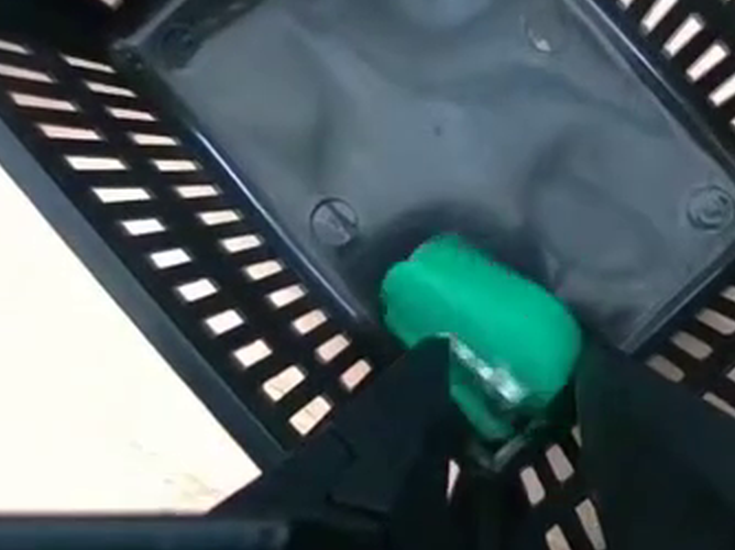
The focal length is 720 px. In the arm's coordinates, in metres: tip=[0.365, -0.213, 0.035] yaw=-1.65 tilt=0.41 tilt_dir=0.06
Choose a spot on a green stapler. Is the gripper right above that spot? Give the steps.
Green stapler: pixel (480, 317)
Where the gripper would land: (520, 365)
Error right in the picture ~ -0.007 m
Error up in the picture ~ 0.008 m
Picture right, in the arm's axes = (cos(yaw), sin(yaw)) = (cos(-1.65), sin(-1.65)) = (-0.079, -0.997)
Picture up, in the arm's axes = (-sin(yaw), cos(yaw)) = (0.997, -0.079)
Move = error right * picture right + error up * picture up = -0.007 * (-0.079, -0.997) + 0.008 * (0.997, -0.079) = (0.009, 0.006) m
Target = tip + move = (0.365, -0.213) + (0.009, 0.006) = (0.374, -0.207) m
Length of the move = sqrt(0.009**2 + 0.006**2) = 0.011 m
Lined up (within 0.02 m)? 0.011 < 0.02, so yes
